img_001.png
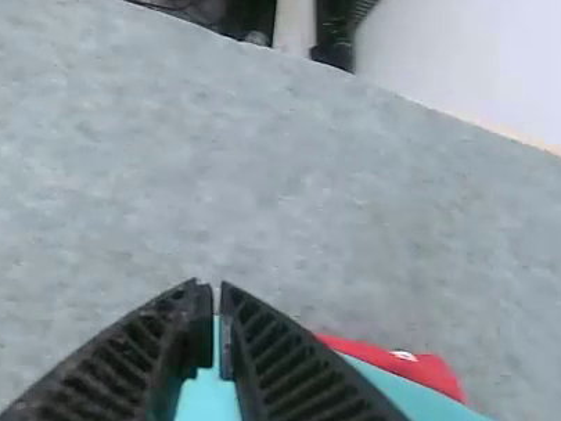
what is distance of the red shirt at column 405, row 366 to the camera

Approximately 13.8 inches

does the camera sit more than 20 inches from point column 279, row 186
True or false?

False

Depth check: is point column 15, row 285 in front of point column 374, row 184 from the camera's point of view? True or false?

True

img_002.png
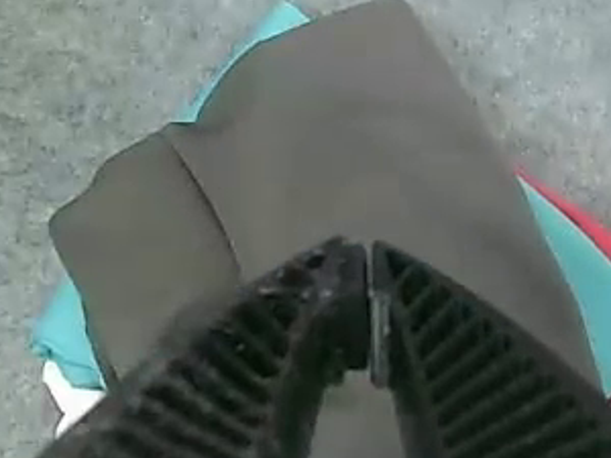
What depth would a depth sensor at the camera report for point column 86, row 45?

Approximately 12.4 inches

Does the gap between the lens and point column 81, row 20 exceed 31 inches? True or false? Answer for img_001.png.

False

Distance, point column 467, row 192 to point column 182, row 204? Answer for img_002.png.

Approximately 3.2 inches

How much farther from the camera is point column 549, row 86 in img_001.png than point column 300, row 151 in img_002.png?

16.9 inches

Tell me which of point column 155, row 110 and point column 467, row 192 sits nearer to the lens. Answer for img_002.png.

Point column 467, row 192

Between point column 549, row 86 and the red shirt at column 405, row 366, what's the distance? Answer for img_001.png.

Approximately 17.9 inches

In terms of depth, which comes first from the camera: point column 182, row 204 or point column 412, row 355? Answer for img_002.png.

Point column 412, row 355

